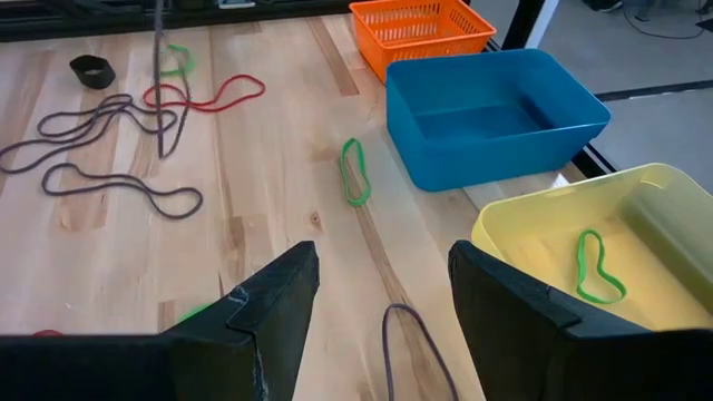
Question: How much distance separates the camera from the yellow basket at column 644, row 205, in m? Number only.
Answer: 0.307

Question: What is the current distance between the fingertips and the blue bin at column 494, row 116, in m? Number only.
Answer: 0.358

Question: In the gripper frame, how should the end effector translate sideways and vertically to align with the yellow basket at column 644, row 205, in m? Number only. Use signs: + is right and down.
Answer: (0.237, 0.058)

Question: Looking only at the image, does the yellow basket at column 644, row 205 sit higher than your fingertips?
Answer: yes

